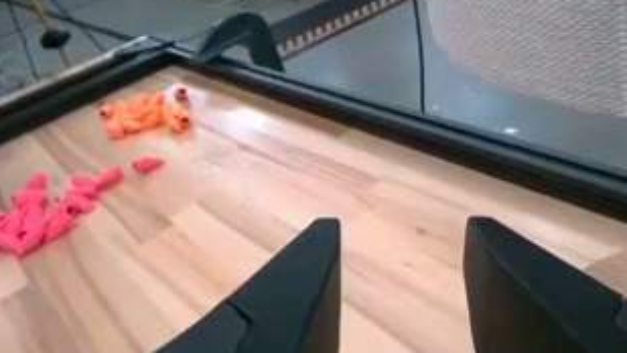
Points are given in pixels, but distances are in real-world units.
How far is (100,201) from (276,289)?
0.486 metres

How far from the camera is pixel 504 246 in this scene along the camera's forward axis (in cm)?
9.1

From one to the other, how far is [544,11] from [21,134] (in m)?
0.703

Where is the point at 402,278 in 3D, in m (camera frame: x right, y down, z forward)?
(0.049, 0.055, 0.356)

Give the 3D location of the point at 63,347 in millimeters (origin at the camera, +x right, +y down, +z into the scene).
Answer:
(-141, 97, 387)

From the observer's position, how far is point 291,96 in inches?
23.48

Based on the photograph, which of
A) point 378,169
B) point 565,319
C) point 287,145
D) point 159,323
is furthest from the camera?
point 287,145

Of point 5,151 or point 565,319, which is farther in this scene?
point 5,151

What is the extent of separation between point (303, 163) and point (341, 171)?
0.038m

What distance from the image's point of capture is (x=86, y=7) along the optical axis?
16.451 feet

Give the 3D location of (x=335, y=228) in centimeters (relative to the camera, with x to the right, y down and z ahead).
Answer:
(0.4, 0.8, 9.9)

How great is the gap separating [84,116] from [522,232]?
521mm

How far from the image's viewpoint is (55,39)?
1.429 m

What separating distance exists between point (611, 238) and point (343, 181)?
0.600 feet

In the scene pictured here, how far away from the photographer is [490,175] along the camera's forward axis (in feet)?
1.364

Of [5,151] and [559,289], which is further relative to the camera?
[5,151]

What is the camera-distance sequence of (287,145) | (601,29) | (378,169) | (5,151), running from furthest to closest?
(5,151) → (287,145) → (378,169) → (601,29)

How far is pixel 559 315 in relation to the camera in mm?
71

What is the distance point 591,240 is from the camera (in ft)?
1.113

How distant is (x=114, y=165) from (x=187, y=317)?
250mm

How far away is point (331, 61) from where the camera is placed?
3159mm

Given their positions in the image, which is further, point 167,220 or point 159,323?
point 167,220

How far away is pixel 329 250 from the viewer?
3.59 inches
